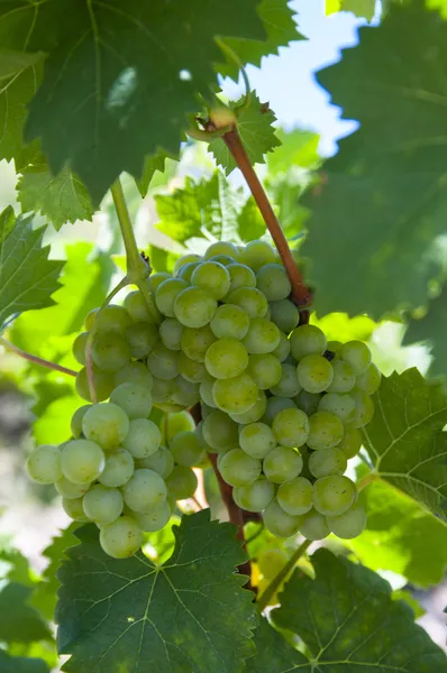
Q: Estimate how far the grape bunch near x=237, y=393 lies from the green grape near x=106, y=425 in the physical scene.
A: 51 mm.
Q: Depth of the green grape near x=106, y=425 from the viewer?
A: 397 mm.
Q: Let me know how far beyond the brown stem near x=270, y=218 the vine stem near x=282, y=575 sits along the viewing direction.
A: 80 mm.
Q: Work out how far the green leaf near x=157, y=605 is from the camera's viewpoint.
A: 447 mm.
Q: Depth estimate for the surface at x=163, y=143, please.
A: 370 mm.
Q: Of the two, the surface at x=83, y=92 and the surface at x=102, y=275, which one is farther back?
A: The surface at x=102, y=275.
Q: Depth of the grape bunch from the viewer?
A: 413 mm.
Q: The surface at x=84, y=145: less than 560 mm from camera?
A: Yes.
